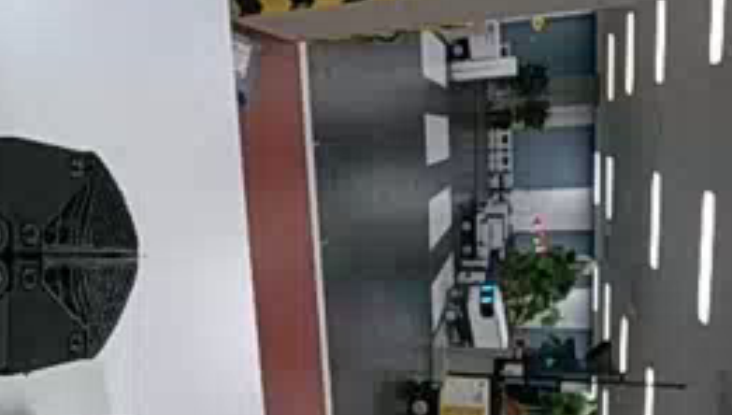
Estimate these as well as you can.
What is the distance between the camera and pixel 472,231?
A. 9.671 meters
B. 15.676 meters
A. 9.671 meters
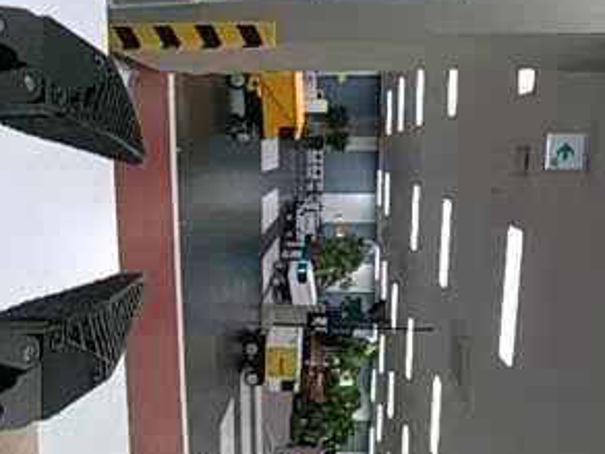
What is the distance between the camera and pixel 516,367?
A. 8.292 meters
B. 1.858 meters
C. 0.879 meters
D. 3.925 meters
D. 3.925 meters
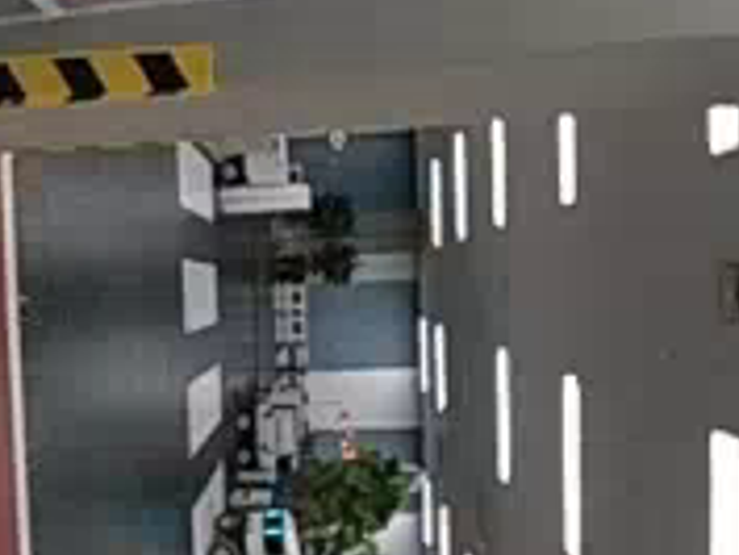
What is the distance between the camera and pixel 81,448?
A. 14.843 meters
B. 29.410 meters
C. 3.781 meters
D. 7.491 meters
C. 3.781 meters
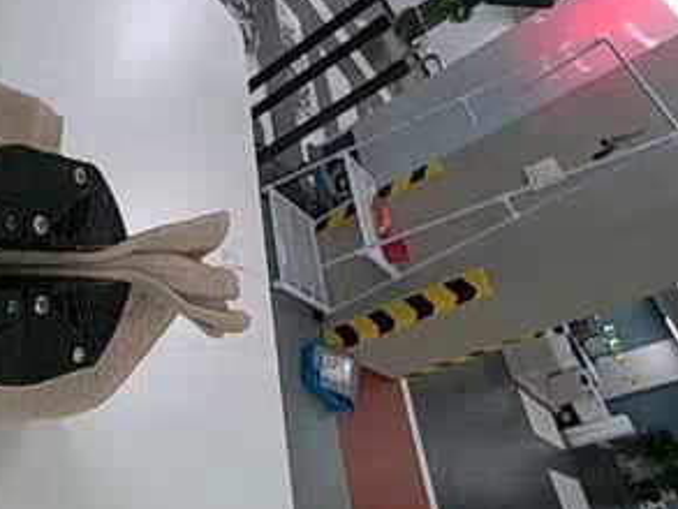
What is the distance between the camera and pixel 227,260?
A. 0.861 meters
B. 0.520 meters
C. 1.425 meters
B. 0.520 meters
